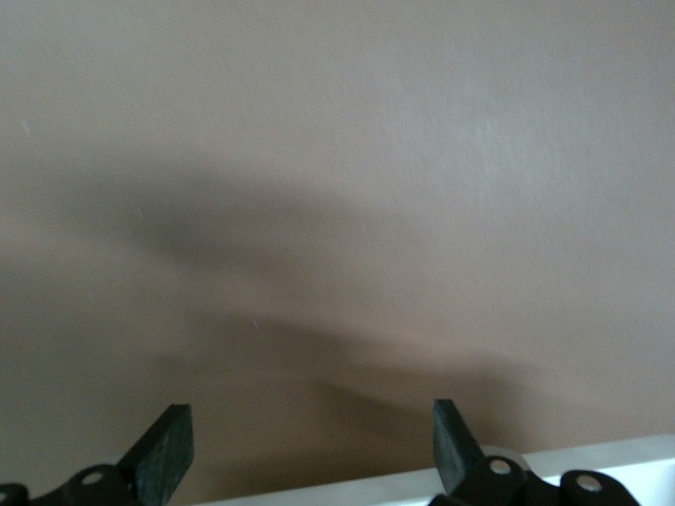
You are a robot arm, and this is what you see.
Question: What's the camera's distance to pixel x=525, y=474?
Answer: Roughly 10.3 cm.

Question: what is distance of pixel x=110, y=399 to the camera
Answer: That's 22.2 cm.

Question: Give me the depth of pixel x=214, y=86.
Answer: Maybe 18.6 cm.

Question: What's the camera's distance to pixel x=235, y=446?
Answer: The camera is 22.8 cm from pixel x=235, y=446.

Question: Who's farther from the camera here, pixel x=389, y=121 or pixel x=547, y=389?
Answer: That's pixel x=547, y=389.

